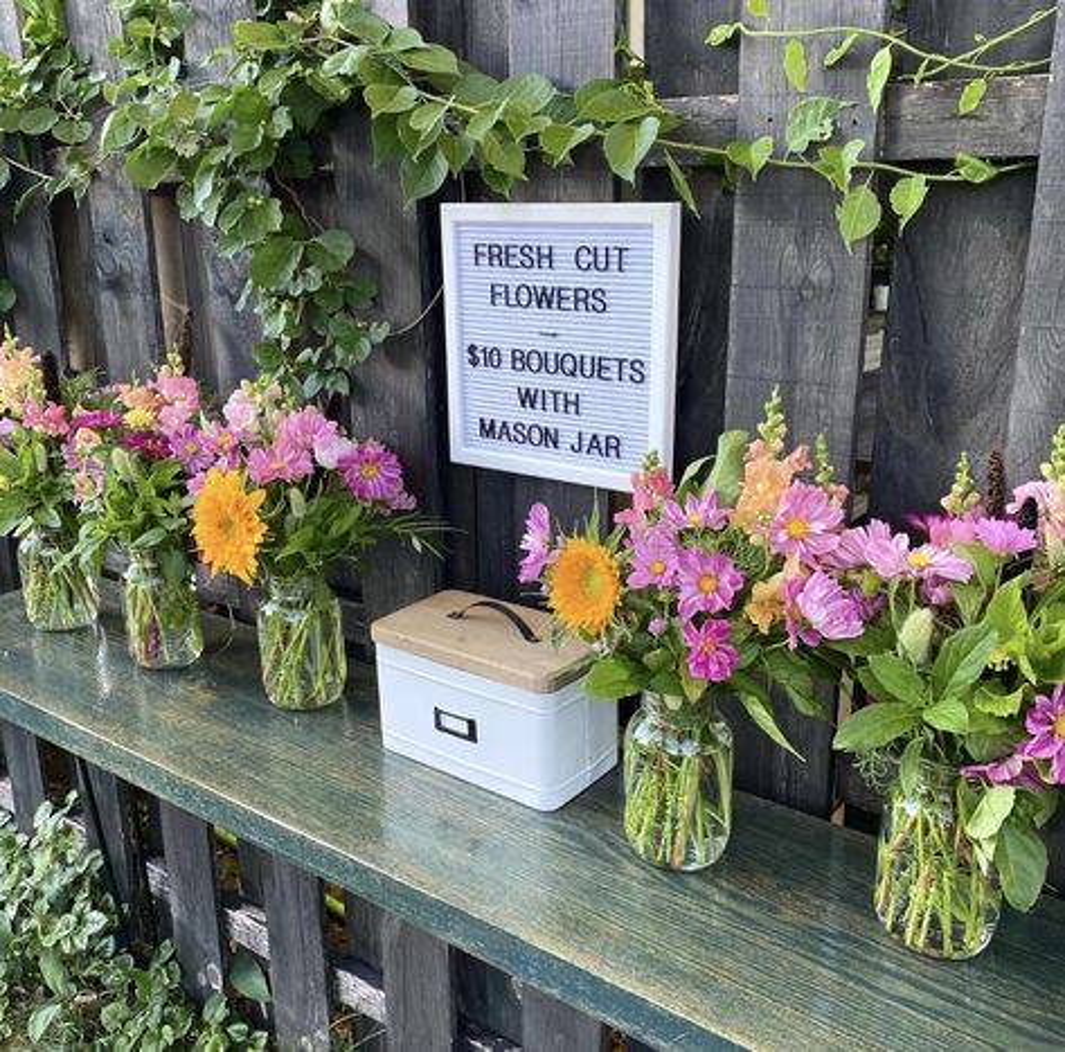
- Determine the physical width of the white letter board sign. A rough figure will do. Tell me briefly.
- The white letter board sign: about 0.2 meters.
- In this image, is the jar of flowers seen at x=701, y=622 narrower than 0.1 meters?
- No
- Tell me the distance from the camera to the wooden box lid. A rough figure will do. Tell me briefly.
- 1.4 meters.
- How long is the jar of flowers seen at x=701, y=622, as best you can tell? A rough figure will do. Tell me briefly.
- That's around 0.3 meters.
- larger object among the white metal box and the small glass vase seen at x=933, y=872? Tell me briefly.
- The bigger one is the white metal box.
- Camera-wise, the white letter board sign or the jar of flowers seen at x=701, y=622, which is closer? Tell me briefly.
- The nearer one is the jar of flowers.
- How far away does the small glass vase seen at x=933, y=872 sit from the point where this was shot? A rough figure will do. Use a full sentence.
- The camera is 1.2 meters from the small glass vase seen at x=933, y=872.
